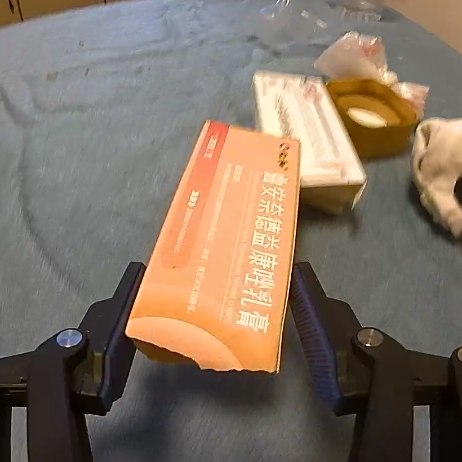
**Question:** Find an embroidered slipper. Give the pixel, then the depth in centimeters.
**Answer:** not found

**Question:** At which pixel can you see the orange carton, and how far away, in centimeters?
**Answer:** (234, 234), 11.4 centimeters

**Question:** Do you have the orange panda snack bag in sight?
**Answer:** no

